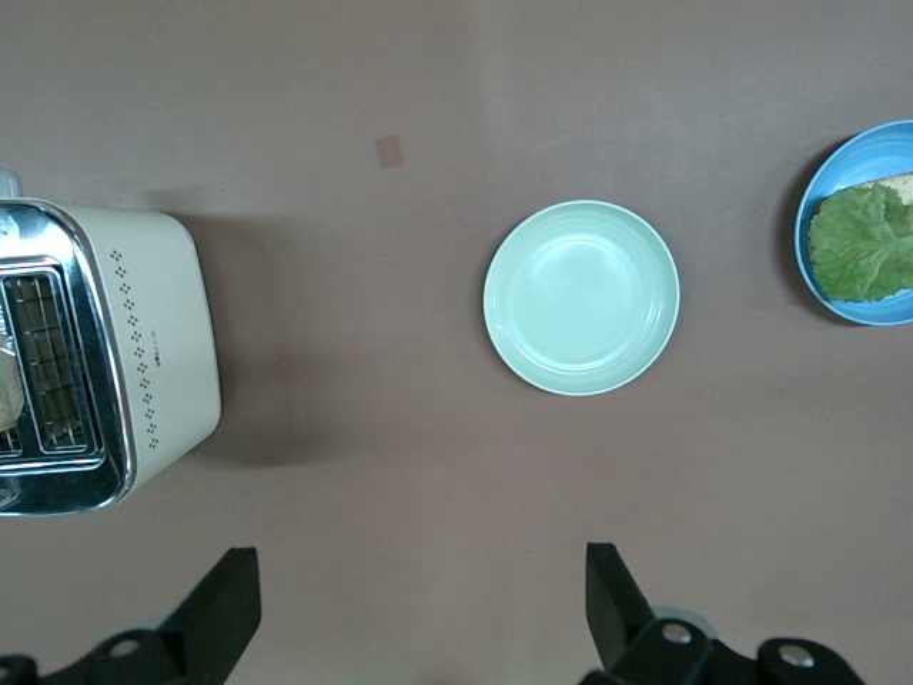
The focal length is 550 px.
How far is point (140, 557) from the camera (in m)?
0.652
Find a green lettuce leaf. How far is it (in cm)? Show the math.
Pixel: (860, 234)
Opposite edges: (860, 189), (860, 300)
Span in pixels = 300 - 189 = 111 px
Physical span ~ 10.8 cm
Depth = focal length * physical span / span in pixels = 550 * 10.8 / 111 = 53.5 cm
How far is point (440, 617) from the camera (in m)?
0.660
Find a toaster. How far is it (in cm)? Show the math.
Pixel: (109, 384)
Opposite edges: (110, 209), (110, 504)
Span in pixels = 504 - 209 = 295 px
Physical span ~ 24.3 cm
Depth = focal length * physical span / span in pixels = 550 * 24.3 / 295 = 45.3 cm
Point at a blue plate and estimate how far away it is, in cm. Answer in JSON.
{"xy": [879, 153], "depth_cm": 54.7}
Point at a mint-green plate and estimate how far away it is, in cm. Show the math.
Pixel: (581, 284)
Opposite edges: (487, 321), (677, 274)
Span in pixels = sqrt((677 - 487)**2 + (321 - 274)**2) = 196 px
Physical span ~ 19.8 cm
Depth = focal length * physical span / span in pixels = 550 * 19.8 / 196 = 55.6 cm
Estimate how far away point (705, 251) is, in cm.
57.2
